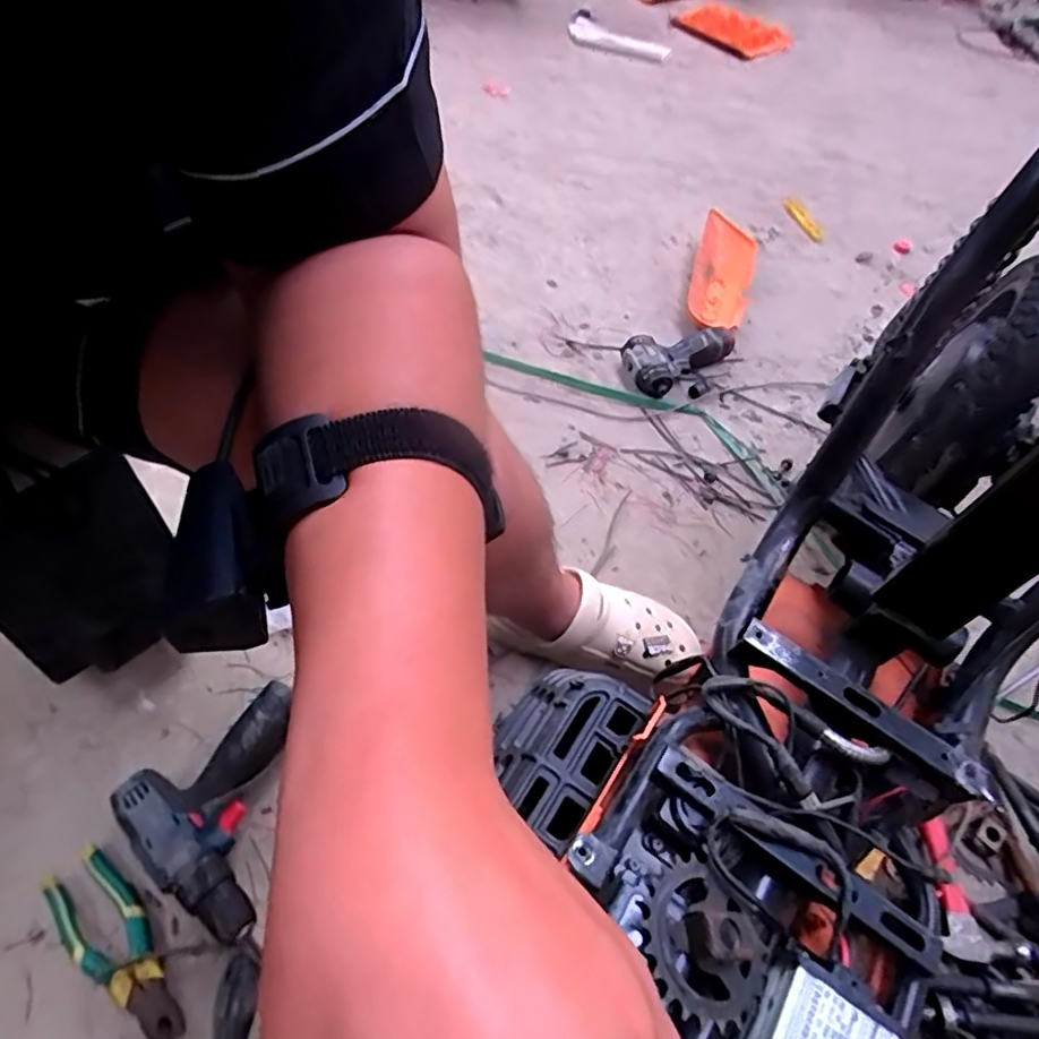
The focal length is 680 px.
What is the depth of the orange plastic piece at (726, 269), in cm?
122.5
